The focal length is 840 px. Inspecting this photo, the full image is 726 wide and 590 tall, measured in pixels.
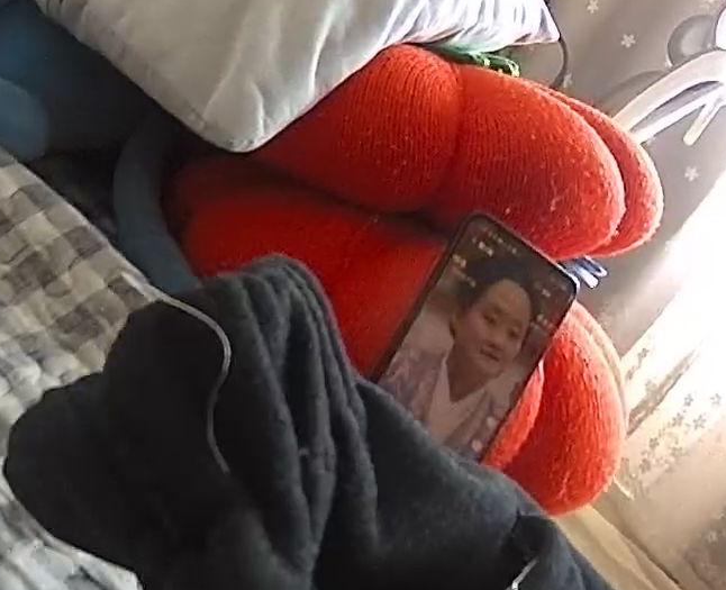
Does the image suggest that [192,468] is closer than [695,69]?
Yes

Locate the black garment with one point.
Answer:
(279, 446)

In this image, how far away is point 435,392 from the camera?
430 millimetres

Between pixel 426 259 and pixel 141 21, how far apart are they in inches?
8.13

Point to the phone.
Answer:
[480,346]

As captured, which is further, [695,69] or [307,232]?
[695,69]

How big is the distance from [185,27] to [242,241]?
13.2cm

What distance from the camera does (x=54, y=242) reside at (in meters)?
0.394

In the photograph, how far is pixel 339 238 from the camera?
491mm

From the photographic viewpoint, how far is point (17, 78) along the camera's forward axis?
0.474 meters

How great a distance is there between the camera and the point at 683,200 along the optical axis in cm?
198.5

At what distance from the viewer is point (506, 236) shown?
1.444 ft

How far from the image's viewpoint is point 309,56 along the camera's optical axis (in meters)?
0.434

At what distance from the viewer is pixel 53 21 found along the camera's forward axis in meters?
0.482

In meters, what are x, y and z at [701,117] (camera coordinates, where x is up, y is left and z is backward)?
(0.348, -0.658, -1.508)

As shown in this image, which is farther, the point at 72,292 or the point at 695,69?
the point at 695,69

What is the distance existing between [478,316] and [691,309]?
5.777ft

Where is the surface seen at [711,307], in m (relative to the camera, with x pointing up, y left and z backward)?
(-0.013, -0.885, -2.002)

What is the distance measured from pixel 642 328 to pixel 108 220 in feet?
5.816
